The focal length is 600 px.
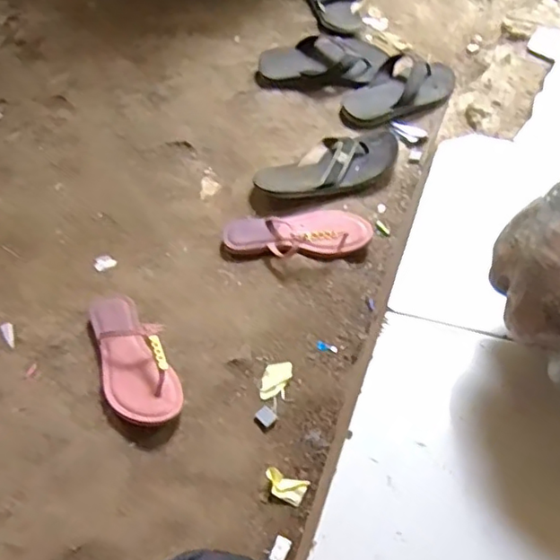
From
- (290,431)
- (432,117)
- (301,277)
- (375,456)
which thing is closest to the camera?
(375,456)

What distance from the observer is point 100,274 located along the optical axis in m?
0.936

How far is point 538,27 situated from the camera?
3.837ft

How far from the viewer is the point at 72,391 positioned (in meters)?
0.801

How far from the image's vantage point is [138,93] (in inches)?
46.09

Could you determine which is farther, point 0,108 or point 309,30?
point 309,30

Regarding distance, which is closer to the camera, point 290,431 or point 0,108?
point 290,431

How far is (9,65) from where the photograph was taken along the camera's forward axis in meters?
1.215

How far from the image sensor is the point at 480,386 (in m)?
0.653

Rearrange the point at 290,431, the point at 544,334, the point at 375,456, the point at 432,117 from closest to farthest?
the point at 544,334 → the point at 375,456 → the point at 290,431 → the point at 432,117

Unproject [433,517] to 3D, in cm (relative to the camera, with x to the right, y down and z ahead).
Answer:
(15.4, 23.8, 57.3)

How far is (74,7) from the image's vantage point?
1.362 m

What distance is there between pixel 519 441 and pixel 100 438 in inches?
19.60

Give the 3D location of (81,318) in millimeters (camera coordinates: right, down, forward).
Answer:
(-279, 56, 876)

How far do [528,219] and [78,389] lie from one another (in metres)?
0.591

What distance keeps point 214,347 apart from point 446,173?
1.430 ft

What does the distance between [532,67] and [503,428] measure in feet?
2.487

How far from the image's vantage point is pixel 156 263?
95.0 cm

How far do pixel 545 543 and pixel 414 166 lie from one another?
2.214 ft

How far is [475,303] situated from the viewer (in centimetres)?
75.8

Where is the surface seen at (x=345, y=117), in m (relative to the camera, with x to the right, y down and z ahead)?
(0.124, -0.296, 1.115)

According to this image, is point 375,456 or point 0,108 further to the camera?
point 0,108

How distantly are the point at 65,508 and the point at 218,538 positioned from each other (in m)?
0.182
